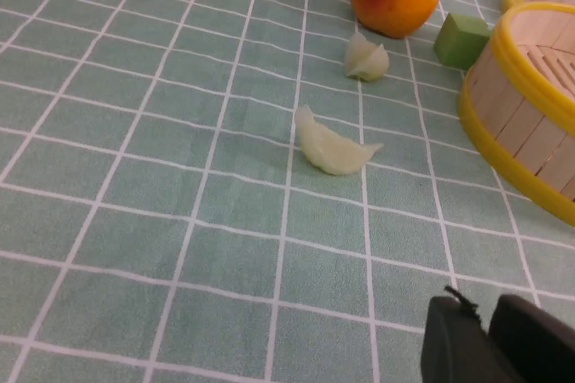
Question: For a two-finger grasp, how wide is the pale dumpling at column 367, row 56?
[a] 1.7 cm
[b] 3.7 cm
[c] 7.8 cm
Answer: [b] 3.7 cm

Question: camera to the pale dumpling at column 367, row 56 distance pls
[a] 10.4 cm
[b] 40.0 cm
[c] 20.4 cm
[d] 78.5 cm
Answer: [b] 40.0 cm

